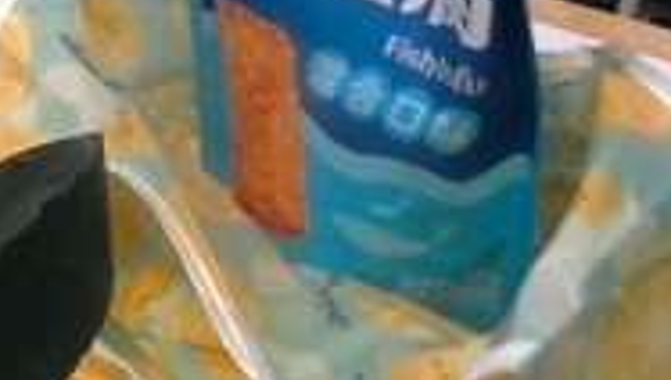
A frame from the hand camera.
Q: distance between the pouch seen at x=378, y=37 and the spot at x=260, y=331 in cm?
9.1

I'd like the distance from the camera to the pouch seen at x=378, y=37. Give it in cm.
22.5

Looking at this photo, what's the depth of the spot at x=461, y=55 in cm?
20.5

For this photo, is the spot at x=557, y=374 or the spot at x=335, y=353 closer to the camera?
spot at x=557, y=374

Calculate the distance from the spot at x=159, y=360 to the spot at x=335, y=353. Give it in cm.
6.6

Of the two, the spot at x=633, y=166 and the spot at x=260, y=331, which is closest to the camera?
spot at x=633, y=166

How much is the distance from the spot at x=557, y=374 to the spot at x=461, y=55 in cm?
8.5

